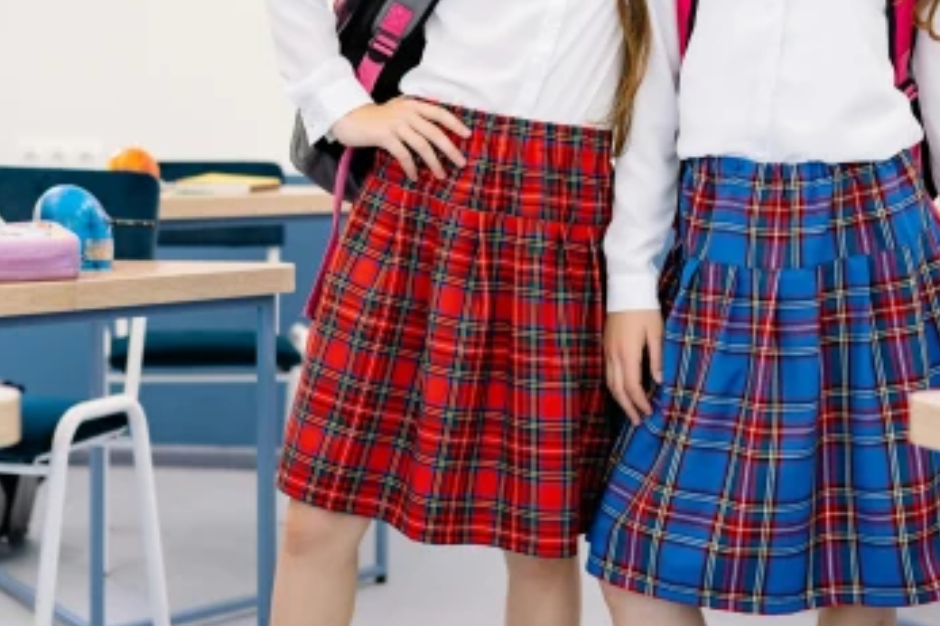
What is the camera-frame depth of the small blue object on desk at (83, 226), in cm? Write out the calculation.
Edges: (42, 193), (111, 265)
True size across the line of sight ≈ 12.2 cm
Size in the image = √((111 − 42)² + (265 − 193)²) = 100 px
Focal length ≈ 1730 px
Depth = focal length × true size ÷ size in the image = 1730 × 12.2 ÷ 100 = 211.1 cm
